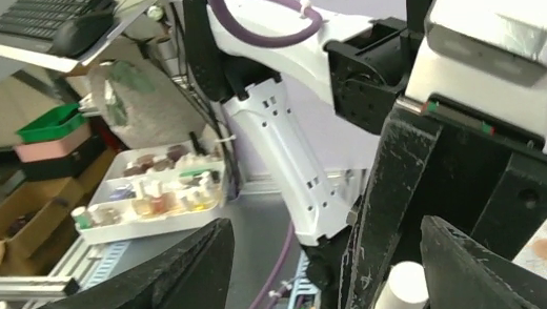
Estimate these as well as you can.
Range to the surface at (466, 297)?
I'd estimate 9.5 cm.
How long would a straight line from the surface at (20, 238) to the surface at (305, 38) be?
My estimate is 199.1 cm.
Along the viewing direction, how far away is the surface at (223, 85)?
Roughly 50.4 cm from the viewpoint.
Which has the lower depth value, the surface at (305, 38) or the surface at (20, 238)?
The surface at (305, 38) is closer.
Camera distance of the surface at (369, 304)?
Close to 18.5 cm.
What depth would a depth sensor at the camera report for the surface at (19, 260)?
Approximately 196.6 cm.
